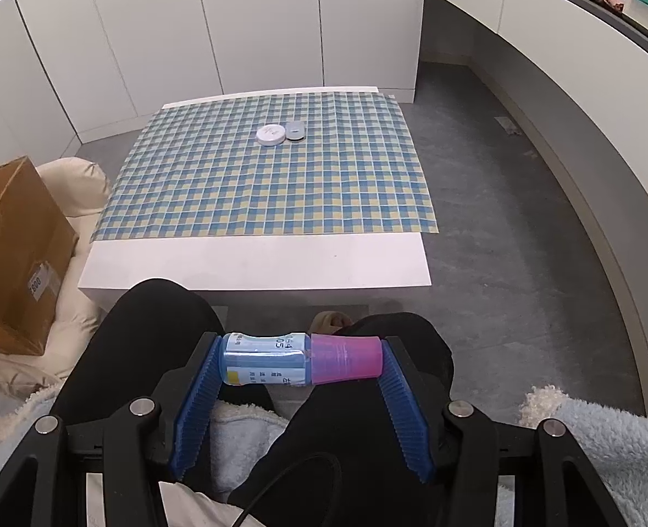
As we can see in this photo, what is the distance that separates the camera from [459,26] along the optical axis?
1.596 meters

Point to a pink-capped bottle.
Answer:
(297, 359)

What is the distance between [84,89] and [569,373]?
7.465 ft

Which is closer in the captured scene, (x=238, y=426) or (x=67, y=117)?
(x=238, y=426)

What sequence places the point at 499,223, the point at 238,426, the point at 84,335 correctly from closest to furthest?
the point at 238,426 < the point at 84,335 < the point at 499,223

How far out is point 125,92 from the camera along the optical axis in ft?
4.183

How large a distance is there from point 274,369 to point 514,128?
177.2cm

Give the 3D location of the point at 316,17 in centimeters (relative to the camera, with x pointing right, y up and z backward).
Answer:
(-1.1, 99.5, -111.4)

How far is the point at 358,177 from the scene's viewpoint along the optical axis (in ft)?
1.821

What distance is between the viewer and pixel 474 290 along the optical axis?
0.937 m

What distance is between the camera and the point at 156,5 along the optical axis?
954 millimetres

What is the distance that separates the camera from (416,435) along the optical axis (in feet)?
0.246

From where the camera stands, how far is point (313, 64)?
1.307 metres

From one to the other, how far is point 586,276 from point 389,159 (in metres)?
0.932

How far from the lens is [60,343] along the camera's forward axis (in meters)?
0.440

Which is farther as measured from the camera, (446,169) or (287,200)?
(446,169)

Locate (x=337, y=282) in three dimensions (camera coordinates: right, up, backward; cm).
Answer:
(1.8, -2.5, -44.9)

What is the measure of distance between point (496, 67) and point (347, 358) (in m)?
2.059
